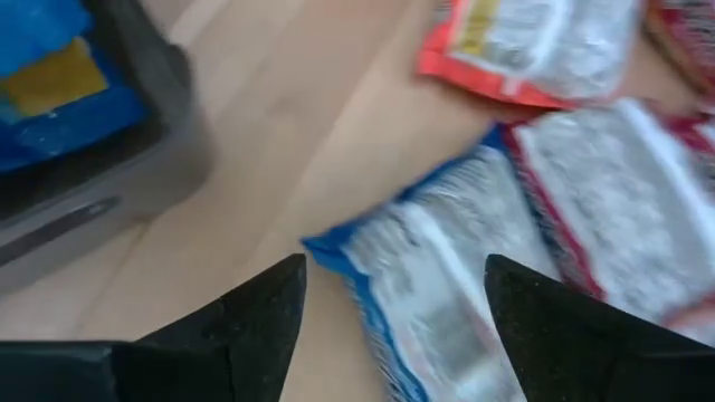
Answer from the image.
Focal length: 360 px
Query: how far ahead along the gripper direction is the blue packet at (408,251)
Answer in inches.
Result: 1.8 inches
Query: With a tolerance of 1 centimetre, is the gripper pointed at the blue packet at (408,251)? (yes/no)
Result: no
